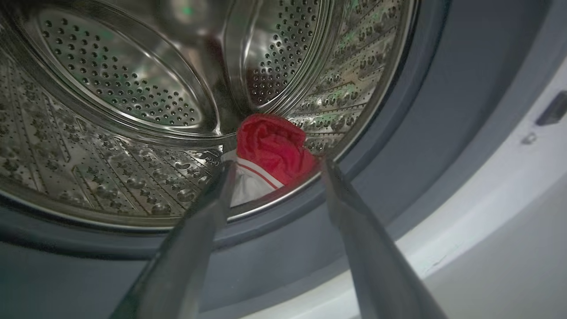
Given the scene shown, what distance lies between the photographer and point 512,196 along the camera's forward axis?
0.174 m

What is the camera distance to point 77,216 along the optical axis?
175mm

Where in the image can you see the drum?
[111, 89]

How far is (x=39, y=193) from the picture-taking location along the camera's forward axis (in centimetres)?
16.6

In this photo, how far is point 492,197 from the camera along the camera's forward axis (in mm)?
178

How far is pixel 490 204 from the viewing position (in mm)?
181

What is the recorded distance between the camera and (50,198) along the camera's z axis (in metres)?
0.170
